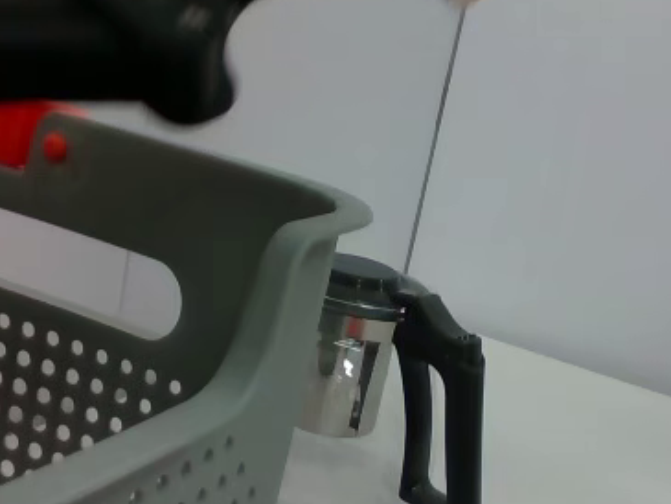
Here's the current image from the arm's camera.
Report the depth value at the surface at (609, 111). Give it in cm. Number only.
89.8

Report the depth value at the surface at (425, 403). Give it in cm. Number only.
54.1

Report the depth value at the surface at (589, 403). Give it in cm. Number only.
83.1

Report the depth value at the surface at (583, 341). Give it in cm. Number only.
93.7

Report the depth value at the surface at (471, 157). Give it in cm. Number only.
95.3

